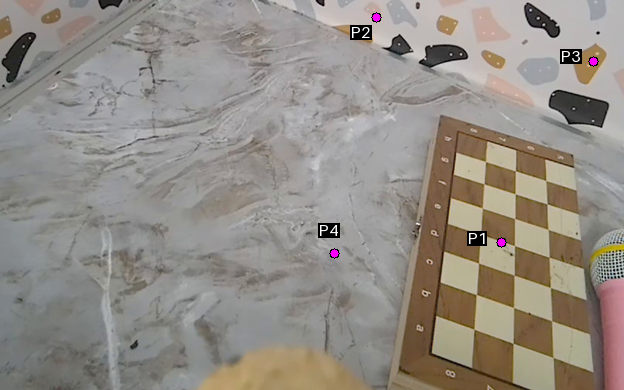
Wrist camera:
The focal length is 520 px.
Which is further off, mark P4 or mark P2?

mark P2

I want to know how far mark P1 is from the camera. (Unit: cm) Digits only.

40.0

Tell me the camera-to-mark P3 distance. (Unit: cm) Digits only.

52.6

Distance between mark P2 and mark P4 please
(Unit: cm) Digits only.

30.9

